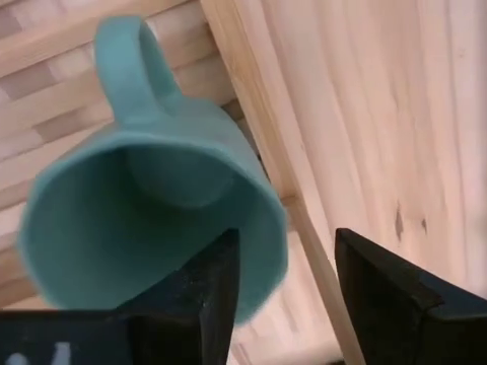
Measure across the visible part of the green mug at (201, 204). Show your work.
Physical size ≈ 7.1 cm
Edges: (71, 151), (286, 239)
Size in the image = √((286 − 71)² + (239 − 151)²) = 232 px
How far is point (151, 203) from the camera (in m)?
0.191
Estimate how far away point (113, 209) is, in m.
0.157
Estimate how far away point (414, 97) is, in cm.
19.9
